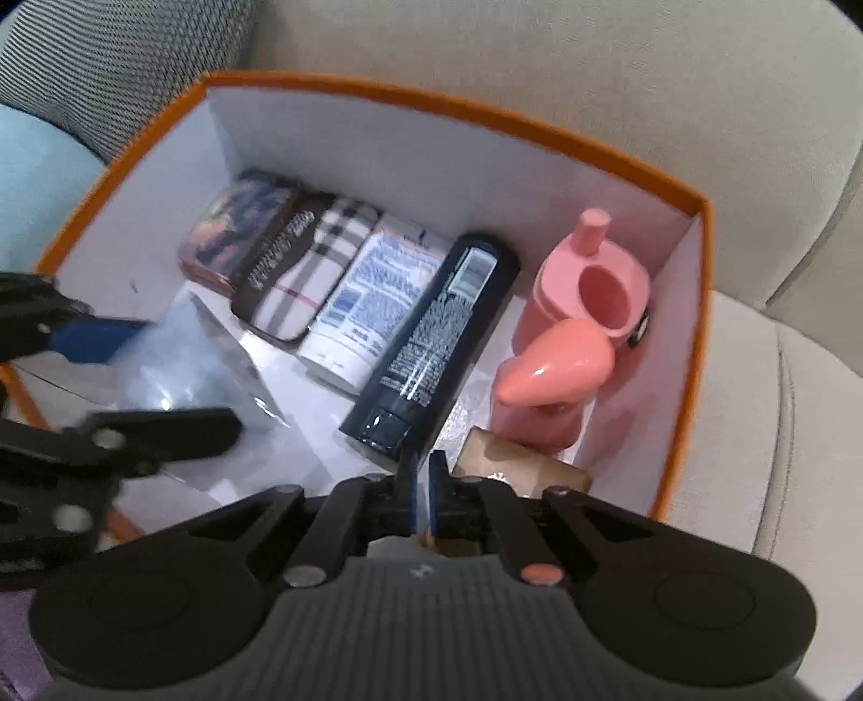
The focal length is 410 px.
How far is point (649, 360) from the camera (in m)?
0.151
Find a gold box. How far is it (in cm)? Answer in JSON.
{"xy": [518, 464], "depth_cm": 16.8}
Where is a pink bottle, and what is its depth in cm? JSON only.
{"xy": [550, 372], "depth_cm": 12.2}
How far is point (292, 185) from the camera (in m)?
0.248
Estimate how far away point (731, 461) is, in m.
0.209
